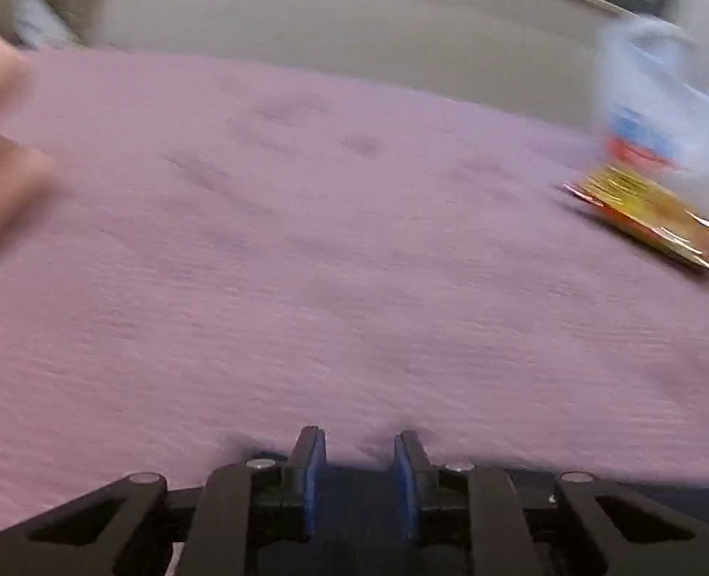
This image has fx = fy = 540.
| pixel column 187, row 568 camera depth | 6.4 cm |
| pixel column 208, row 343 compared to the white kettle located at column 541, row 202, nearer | no white kettle in view |
